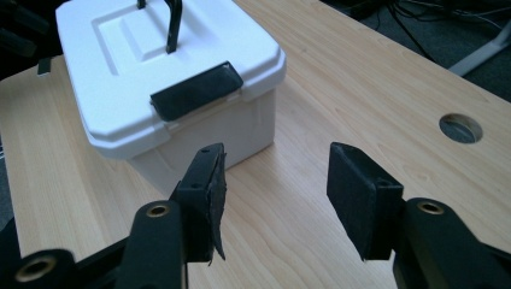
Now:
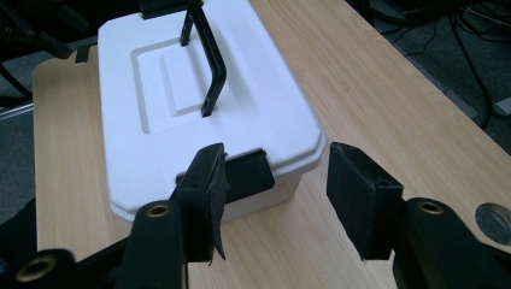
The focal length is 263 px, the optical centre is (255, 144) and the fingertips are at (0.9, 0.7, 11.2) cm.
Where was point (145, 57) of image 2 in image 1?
[106, 25]
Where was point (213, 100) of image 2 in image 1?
[175, 34]
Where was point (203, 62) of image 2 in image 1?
[161, 15]
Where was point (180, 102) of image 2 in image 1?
[145, 48]
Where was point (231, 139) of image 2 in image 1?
[197, 64]
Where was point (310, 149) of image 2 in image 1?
[272, 59]
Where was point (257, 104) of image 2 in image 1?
[215, 35]
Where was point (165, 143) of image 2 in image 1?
[135, 78]
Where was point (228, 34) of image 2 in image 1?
out of view
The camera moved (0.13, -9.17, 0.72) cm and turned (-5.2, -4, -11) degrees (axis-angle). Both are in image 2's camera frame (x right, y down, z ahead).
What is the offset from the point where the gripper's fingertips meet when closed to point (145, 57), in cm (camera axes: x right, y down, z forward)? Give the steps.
In image 1: (106, 25)
Lens distortion: small
Without the rotation = (106, 25) rotated by (5.2, 4, 11) degrees = (150, -26)
Shift in y = -26 − 57 = -83 px
Pixels from centre = -26 − 144 = -170 px
Depth = (focal length × move down − pixels from centre × move ahead) ÷ shift = (263 × (-9.17) − (-170) × 0.72) ÷ (-83) = (-2411.71 − (-122.4)) ÷ (-83) = -2289.31 ÷ (-83) = 27.6 cm
Right of the camera = (x − centre x) × depth ÷ focal length = (145 − 255) × 27.6 ÷ 263 = -11.5 cm
Down from the camera = (y − centre y) × depth ÷ focal length = (57 − 144) × 27.6 ÷ 263 = -9.1 cm
Offset = (right, down, depth) − fingertips = (-11.5, -9.1, 27.6) − (0.9, 0.7, 11.2) = (-12.4, -9.8, 16.4) cm
Would the fingertips close on that exact spot? no
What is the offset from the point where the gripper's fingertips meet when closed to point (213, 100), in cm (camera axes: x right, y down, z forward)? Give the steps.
In image 1: (175, 34)
Lens distortion: small
Without the rotation = (175, 34) rotated by (5.2, 4, 11) degrees = (217, -5)
Shift in y = -5 − 100 = -105 px
Pixels from centre = -5 − 144 = -149 px
Depth = (focal length × move down − pixels from centre × move ahead) ÷ shift = (263 × (-9.17) − (-149) × 0.72) ÷ (-105) = (-2411.71 − (-107.28)) ÷ (-105) = -2304.43 ÷ (-105) = 21.9 cm
Right of the camera = (x − centre x) × depth ÷ focal length = (213 − 255) × 21.9 ÷ 263 = -3.5 cm
Down from the camera = (y − centre y) × depth ÷ focal length = (100 − 144) × 21.9 ÷ 263 = -3.7 cm
Offset = (right, down, depth) − fingertips = (-3.5, -3.7, 21.9) − (0.9, 0.7, 11.2) = (-4.4, -4.4, 10.7) cm
Would the fingertips close on that exact spot? no
